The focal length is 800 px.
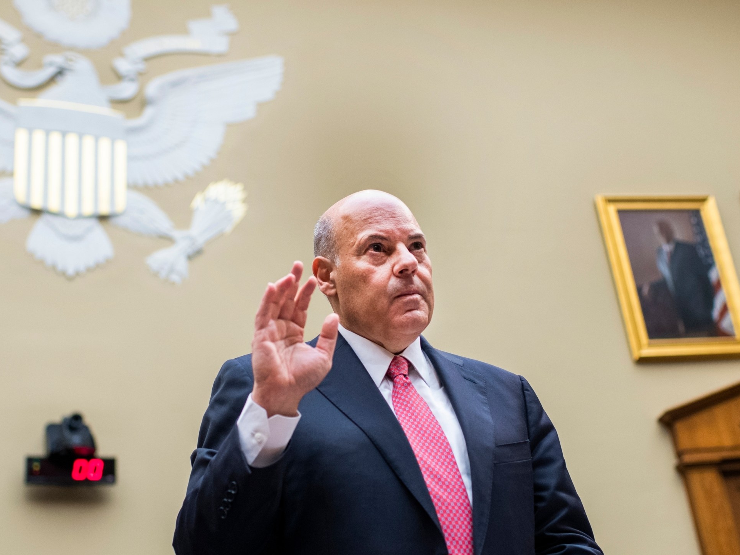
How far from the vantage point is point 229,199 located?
20.7ft

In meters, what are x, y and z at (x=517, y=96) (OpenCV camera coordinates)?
(1.36, -1.67, 7.37)

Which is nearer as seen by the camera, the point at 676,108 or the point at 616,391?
the point at 616,391

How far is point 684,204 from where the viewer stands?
7.21m

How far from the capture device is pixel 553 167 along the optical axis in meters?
7.14

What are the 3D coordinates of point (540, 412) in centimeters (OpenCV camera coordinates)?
(49, 39, 232)

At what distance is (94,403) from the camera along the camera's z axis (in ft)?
18.1

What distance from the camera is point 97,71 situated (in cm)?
637

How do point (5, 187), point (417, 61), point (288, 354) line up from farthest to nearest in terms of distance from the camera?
1. point (417, 61)
2. point (5, 187)
3. point (288, 354)

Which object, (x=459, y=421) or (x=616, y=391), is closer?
(x=459, y=421)

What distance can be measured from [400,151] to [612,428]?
2875 mm

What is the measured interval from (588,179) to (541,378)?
6.42ft

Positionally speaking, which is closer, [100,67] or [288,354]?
[288,354]

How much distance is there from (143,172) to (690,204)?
4772mm

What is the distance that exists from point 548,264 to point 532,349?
785 millimetres

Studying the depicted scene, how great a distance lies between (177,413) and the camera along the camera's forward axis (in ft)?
18.6

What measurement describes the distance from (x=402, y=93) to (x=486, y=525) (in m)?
5.71

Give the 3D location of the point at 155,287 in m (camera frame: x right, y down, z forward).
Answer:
(-1.60, 0.08, 5.93)

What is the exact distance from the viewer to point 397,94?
7.12 metres

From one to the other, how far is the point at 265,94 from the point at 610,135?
10.4 ft

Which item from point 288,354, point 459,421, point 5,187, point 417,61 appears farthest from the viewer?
point 417,61

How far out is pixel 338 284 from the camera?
7.86ft

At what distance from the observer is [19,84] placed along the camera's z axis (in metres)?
6.10
